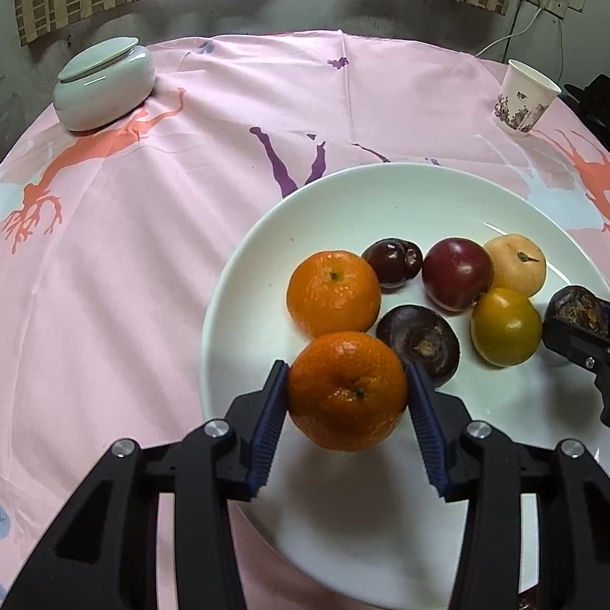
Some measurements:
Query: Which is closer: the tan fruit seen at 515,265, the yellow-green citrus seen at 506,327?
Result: The yellow-green citrus.
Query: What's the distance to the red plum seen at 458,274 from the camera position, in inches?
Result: Around 6 inches.
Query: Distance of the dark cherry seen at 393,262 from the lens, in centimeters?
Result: Around 16 centimeters.
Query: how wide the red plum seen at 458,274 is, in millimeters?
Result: Around 40 millimeters.
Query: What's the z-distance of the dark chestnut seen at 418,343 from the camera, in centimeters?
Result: Around 15 centimeters.
